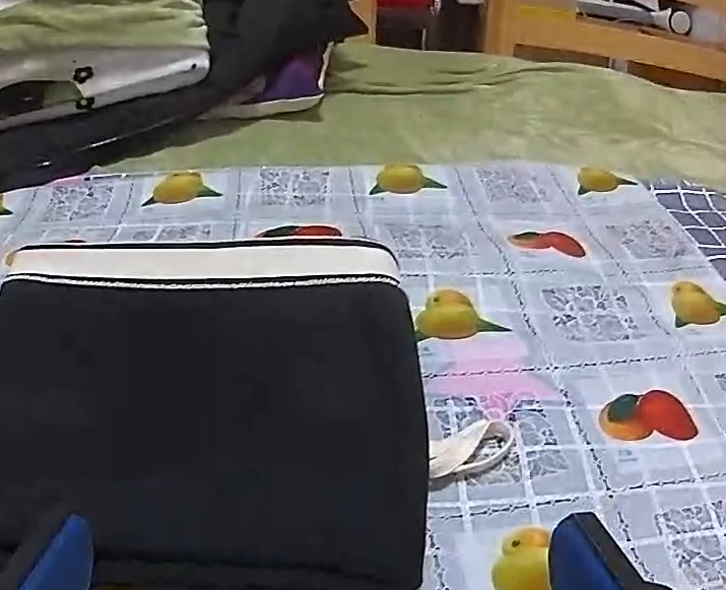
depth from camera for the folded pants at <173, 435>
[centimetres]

32.8 cm

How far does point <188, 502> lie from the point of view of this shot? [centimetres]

29.5 cm

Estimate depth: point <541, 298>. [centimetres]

53.4 cm

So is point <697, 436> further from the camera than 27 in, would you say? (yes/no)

no

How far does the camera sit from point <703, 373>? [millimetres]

460 mm

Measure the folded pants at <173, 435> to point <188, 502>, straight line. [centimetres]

4.6 cm

